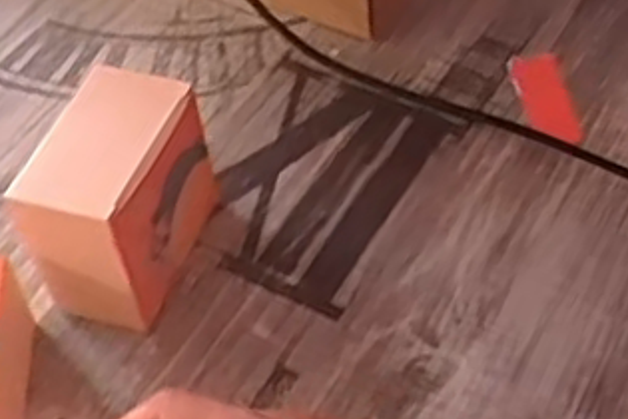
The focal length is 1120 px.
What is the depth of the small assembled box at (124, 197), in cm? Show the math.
Edge pixels: (179, 80), (61, 307)
True span ~ 12.1 cm
Span in pixels = sqrt((179 - 61)**2 + (307 - 80)**2) = 256 px
Distance = focal length * true span / span in pixels = 1120 * 12.1 / 256 = 52.9 cm
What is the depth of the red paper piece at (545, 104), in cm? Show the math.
Edge pixels: (539, 53), (573, 144)
True span ~ 5.5 cm
Span in pixels = sqrt((573 - 539)**2 + (144 - 53)**2) = 97 px
Distance = focal length * true span / span in pixels = 1120 * 5.5 / 97 = 63.5 cm
